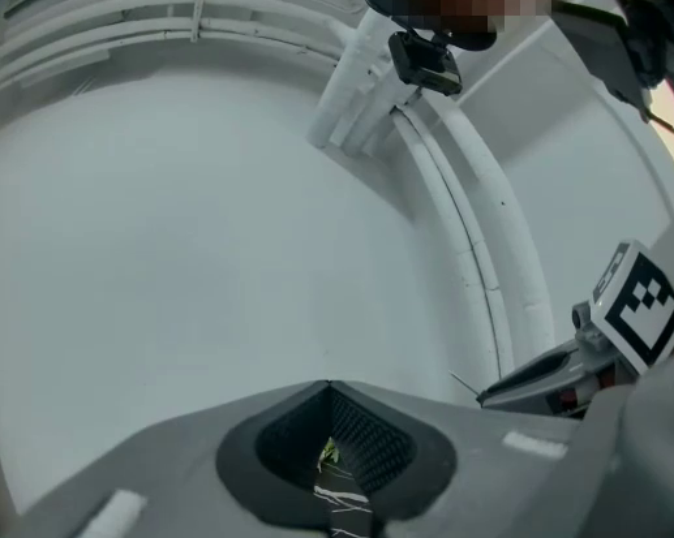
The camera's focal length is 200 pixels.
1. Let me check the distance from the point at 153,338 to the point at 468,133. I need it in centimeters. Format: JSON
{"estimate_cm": 111.8}
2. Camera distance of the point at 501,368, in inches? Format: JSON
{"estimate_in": 17.9}
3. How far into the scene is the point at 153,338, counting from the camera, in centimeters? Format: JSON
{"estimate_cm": 37.0}
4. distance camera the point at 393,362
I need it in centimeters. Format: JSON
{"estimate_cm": 68.0}
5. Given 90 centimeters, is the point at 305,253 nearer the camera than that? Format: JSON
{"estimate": true}
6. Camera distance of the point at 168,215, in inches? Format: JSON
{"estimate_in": 19.0}
